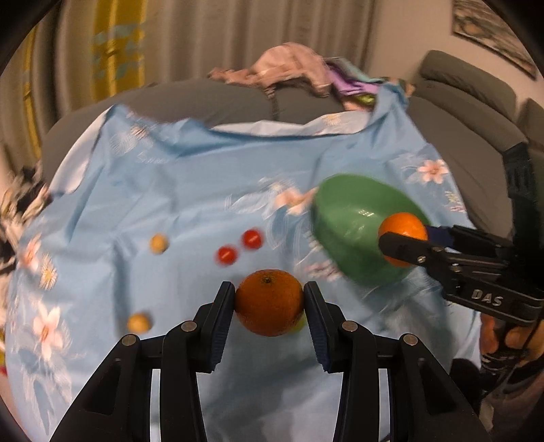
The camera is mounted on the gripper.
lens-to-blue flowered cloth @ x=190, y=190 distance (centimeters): 38.2
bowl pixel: x=347, y=221
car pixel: Not in view.
